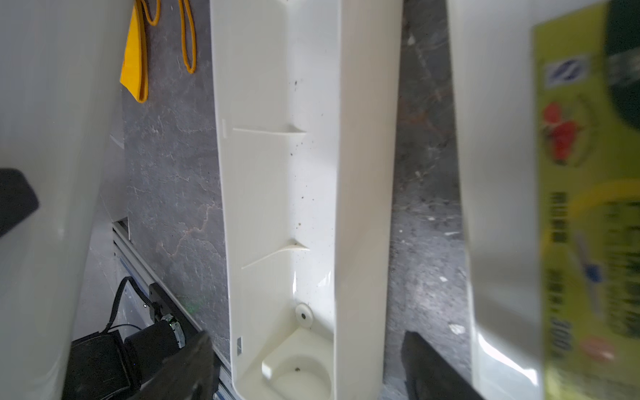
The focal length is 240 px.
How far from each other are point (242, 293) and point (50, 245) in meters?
0.101

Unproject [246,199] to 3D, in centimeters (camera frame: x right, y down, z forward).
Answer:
(-5.0, 0.0, 16.5)

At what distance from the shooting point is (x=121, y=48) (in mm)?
104

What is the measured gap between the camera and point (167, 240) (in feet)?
1.193

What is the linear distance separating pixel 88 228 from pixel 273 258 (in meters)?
0.109

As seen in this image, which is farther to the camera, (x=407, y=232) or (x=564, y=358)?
(x=407, y=232)

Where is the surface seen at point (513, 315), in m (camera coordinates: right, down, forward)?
(0.076, 0.042, 0.096)

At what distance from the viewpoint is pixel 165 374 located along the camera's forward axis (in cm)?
6.9

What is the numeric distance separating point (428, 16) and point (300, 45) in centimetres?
8.3

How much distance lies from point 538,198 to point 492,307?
0.044m

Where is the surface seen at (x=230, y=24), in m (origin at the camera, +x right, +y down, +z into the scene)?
(-0.052, -0.095, 0.142)

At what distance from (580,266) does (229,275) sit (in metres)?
0.169

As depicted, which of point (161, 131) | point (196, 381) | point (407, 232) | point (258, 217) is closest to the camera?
point (196, 381)

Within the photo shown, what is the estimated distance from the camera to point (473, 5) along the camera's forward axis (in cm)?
9.1

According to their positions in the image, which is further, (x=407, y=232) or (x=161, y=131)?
(x=161, y=131)

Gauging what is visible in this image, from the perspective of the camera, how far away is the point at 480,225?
9.9cm

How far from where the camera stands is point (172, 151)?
319 millimetres

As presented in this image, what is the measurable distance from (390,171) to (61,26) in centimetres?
15.3

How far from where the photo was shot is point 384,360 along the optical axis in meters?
0.170

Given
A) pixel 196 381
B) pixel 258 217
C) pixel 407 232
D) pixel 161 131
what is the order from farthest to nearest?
pixel 161 131, pixel 258 217, pixel 407 232, pixel 196 381

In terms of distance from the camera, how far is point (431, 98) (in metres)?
0.134

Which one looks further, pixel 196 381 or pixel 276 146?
pixel 276 146

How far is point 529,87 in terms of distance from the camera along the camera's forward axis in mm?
85
